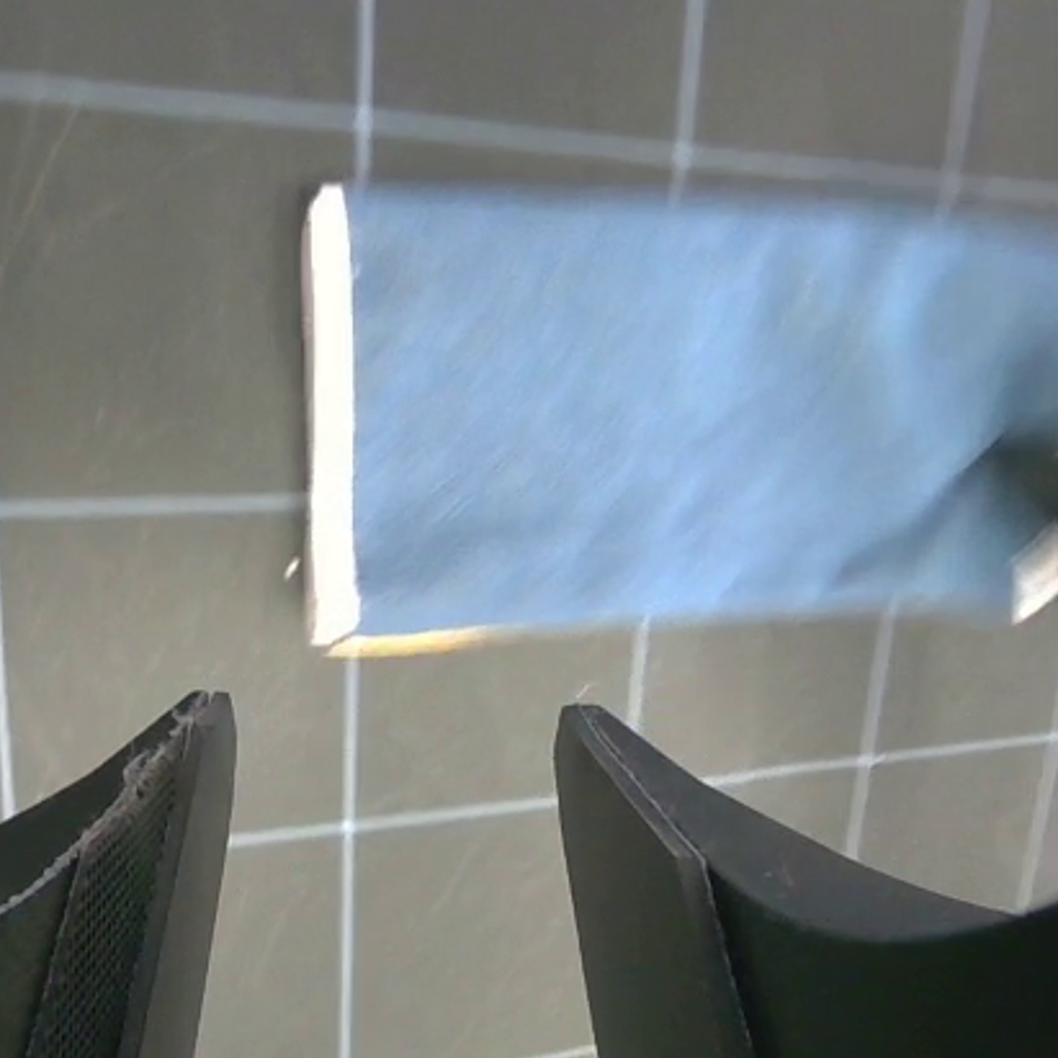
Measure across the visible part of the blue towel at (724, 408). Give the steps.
Actual span: about 13.9 cm
Edges: (724, 202), (724, 616)
Apparent span = 616 - 202 = 414 px
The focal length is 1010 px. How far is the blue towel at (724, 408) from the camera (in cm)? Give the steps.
Distance = focal length * actual span / apparent span = 1010 * 13.9 / 414 = 33.9 cm
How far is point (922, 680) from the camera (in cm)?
40.1
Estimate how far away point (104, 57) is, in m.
0.26
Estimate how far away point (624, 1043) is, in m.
0.11
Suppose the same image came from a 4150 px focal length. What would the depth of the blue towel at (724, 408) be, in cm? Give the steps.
Distance = focal length * actual span / apparent span = 4150 * 13.9 / 414 = 139.3 cm
